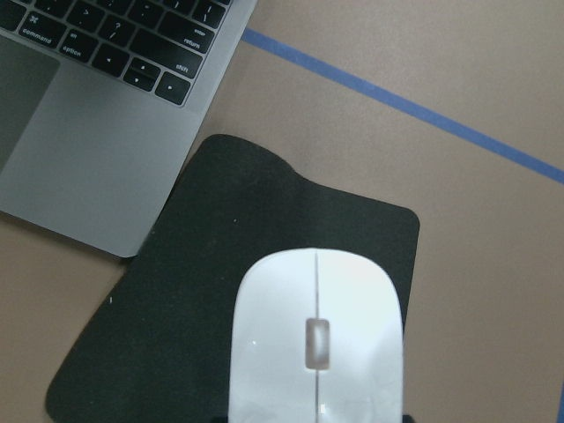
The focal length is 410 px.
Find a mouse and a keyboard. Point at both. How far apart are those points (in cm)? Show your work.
Mouse: at (336, 304), depth: about 12.3 cm
Keyboard: at (150, 44), depth: about 24.7 cm
Difference in the image plane: about 16.1 cm
Depth difference = 24.7 - 12.3 = 12.4 cm
Total distance = sqrt(difference in the image plane^2 + depth difference^2) = sqrt(16.1^2 + 12.4^2) = 20.3 cm
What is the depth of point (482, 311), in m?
0.275
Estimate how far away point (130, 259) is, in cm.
23.5
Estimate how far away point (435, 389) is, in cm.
26.1
